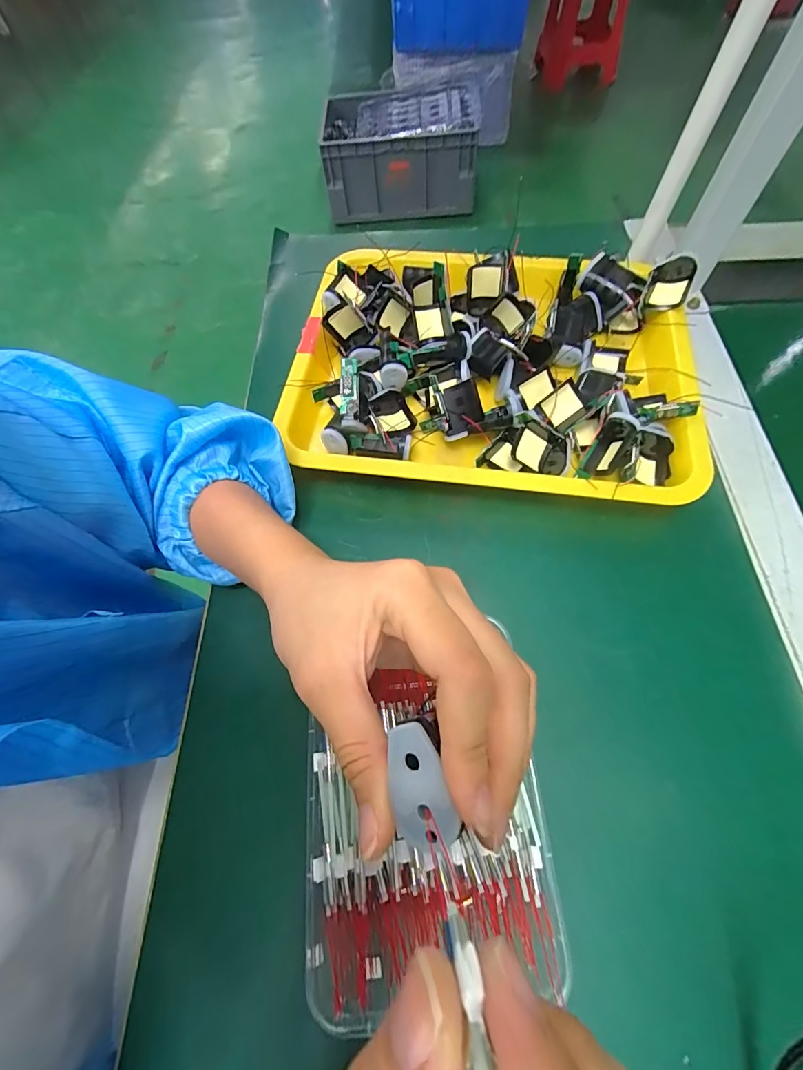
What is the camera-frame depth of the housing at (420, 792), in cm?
13.1
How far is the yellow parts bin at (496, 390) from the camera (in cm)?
35.8
